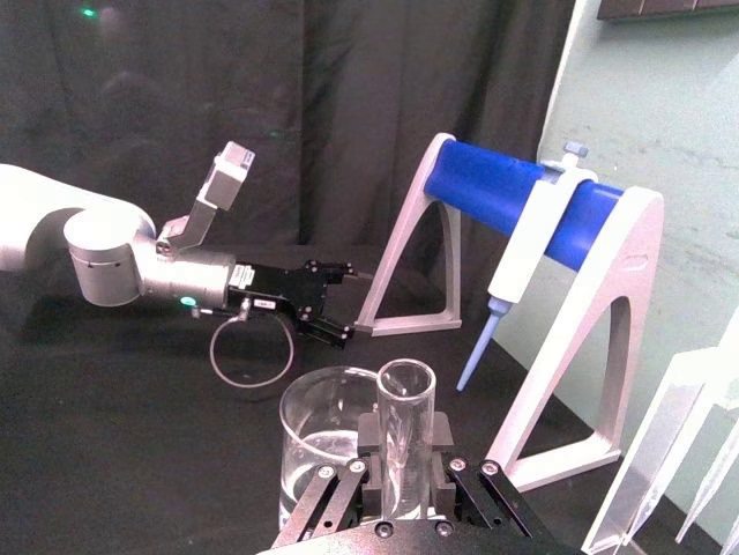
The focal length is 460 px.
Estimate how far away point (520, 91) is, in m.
0.908
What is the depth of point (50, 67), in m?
0.699
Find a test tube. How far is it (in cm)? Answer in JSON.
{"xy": [407, 382], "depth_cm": 14.0}
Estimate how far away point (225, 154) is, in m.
0.363
